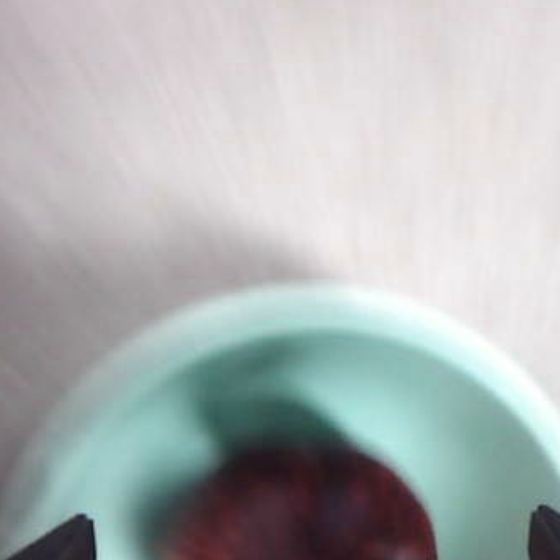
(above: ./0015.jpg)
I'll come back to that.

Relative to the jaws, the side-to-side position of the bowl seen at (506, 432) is 1.6 inches to the right.
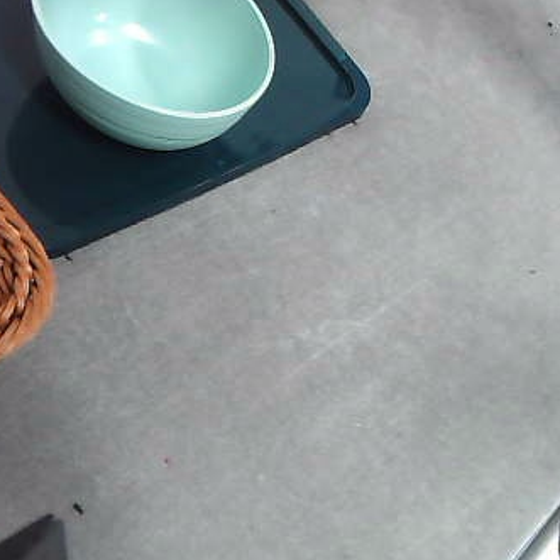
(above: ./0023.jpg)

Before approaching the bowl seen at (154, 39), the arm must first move 3.6 inches to the left and 3.2 inches up.
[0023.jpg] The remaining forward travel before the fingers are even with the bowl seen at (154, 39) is 14.5 inches.
